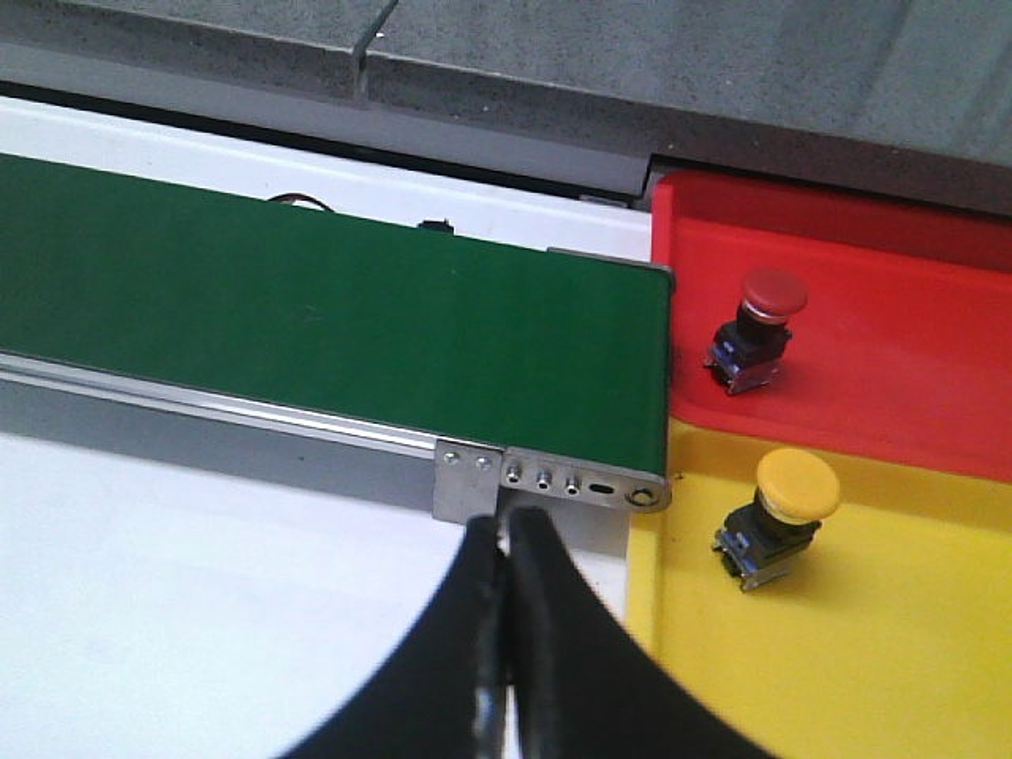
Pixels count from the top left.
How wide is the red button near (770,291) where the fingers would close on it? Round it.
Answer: About 4 centimeters
